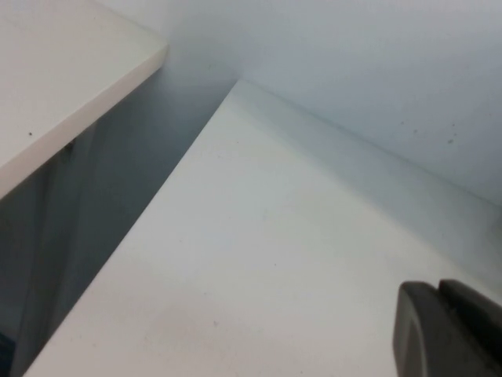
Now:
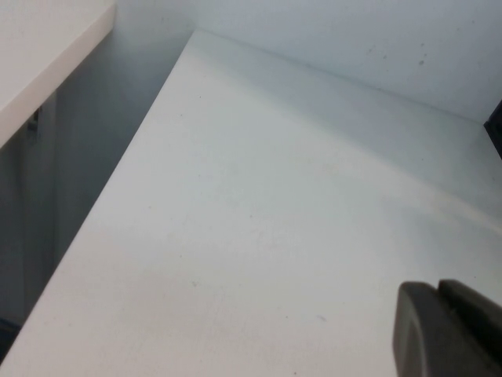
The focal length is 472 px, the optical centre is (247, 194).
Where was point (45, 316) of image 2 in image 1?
[70, 333]
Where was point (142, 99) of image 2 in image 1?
[177, 135]
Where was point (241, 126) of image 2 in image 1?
[273, 175]
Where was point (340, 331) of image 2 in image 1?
out of view
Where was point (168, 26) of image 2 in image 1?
[214, 72]
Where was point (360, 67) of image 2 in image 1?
[391, 137]
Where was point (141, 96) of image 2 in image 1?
[176, 133]
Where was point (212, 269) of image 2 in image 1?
[233, 312]
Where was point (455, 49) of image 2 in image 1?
[485, 133]
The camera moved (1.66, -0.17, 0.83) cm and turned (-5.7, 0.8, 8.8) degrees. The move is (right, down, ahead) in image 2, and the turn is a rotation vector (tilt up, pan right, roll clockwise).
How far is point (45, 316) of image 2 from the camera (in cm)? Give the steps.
Match in image 1: (70, 333)
Lens distortion: small
Corrected for the turn = (70, 333) rotated by (5.7, -0.8, -8.8) degrees = (87, 309)
Parallax in x = 87 - 45 = 42 px
Pixels from centre = 87 - 247 = -160 px
Depth = (focal length * move right - pixels from centre * move ahead) / parallax = (472 * 1.66 - (-160) * 0.83) / 42 = (783.52 - (-132.8)) / 42 = 916.32 / 42 = 21.8 cm
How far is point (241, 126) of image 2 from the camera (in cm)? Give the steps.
Match in image 1: (273, 175)
Lens distortion: small
Corrected for the turn = (273, 175) rotated by (5.7, -0.8, -8.8) degrees = (260, 125)
Parallax in x = 260 - 241 = 19 px
Pixels from centre = 260 - 247 = 13 px
Depth = (focal length * move right - pixels from centre * move ahead) / parallax = (472 * 1.66 - 13 * 0.83) / 19 = (783.52 - 10.79) / 19 = 772.73 / 19 = 40.7 cm
